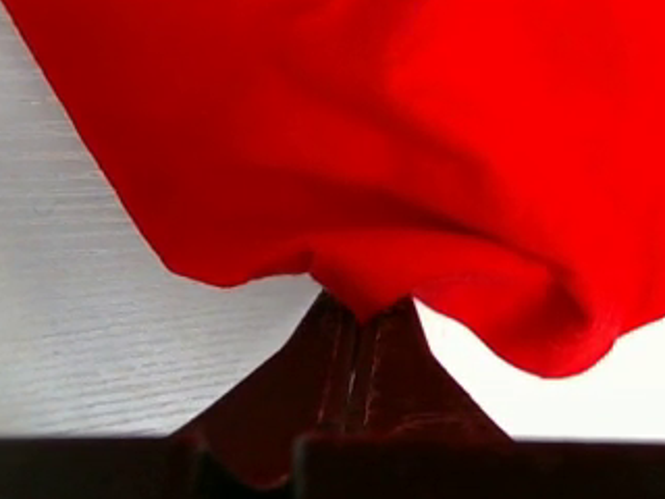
[INFO] more remote of the spot at (479, 398) and the spot at (460, 219): the spot at (479, 398)
[INFO] deeper of the spot at (90, 17) and the spot at (576, 65): the spot at (576, 65)
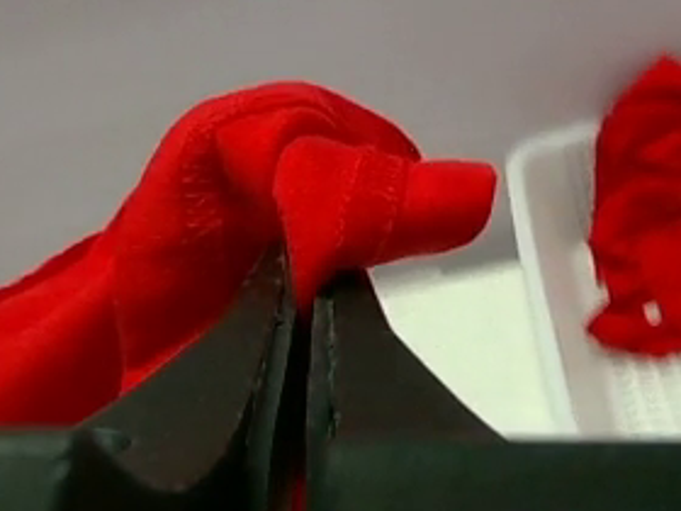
[INFO] more remote of the spot at (273, 332) and the spot at (378, 186): the spot at (378, 186)
[INFO] deeper of the spot at (414, 368) and the spot at (662, 312): the spot at (662, 312)
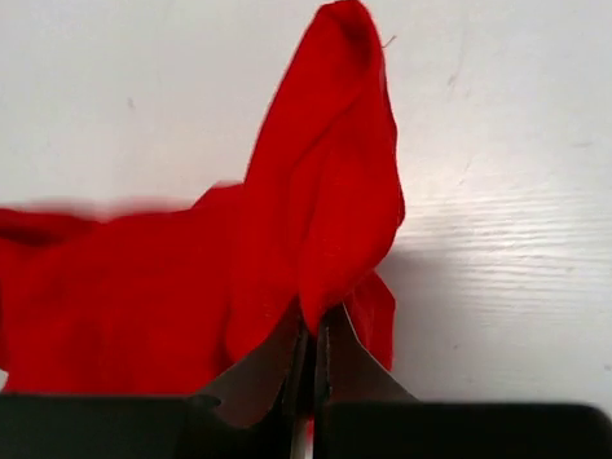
[INFO] more remote of the spot at (71, 128) and the spot at (531, 164): the spot at (71, 128)
[INFO] deeper of the spot at (39, 30) and the spot at (445, 248): the spot at (39, 30)
